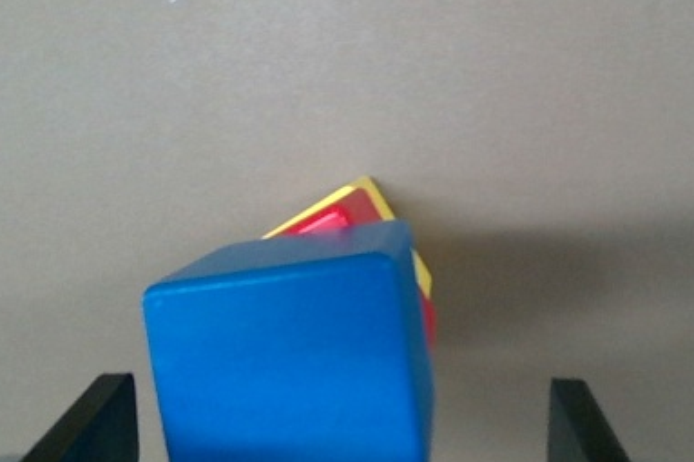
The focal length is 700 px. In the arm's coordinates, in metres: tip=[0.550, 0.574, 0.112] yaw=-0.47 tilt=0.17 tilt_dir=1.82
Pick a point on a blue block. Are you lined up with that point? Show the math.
Blue block: pixel (294, 381)
Where the gripper would land: (351, 395)
Gap right in the picture ≈ -0.006 m
Gap up in the picture ≈ 0.012 m
Picture right, in the arm's axes = (cos(yaw), sin(yaw)) = (cos(-0.47), sin(-0.47)) = (0.892, -0.453)
Picture up, in the arm's axes = (-sin(yaw), cos(yaw)) = (0.453, 0.892)
Move = gap right × picture right + gap up × picture up = -0.006 × (0.892, -0.453) + 0.012 × (0.453, 0.892) = (0.000, 0.013) m
Goal = tip + move = (0.550, 0.574) + (0.000, 0.013) = (0.550, 0.587) m
Length of the move = √(0.000² + 0.013²) = 0.013 m
Lined up (within 0.02 m)? 0.013 < 0.02, so yes
